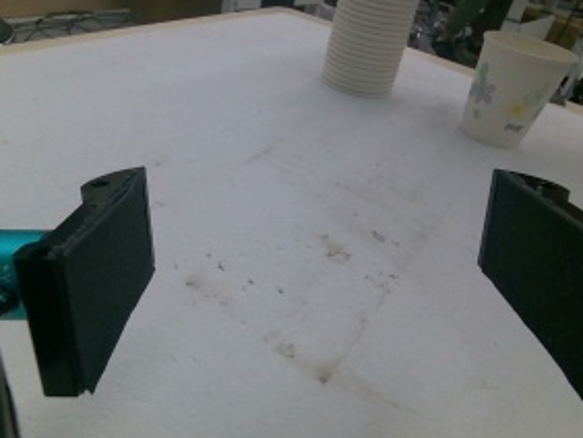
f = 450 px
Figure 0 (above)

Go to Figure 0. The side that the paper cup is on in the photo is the right.
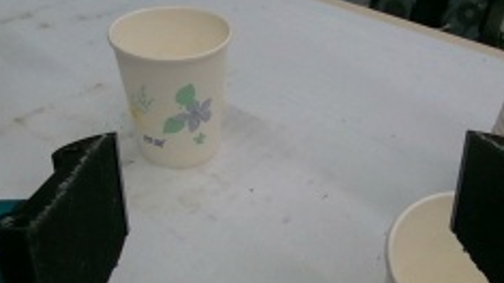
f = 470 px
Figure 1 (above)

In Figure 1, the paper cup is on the left.
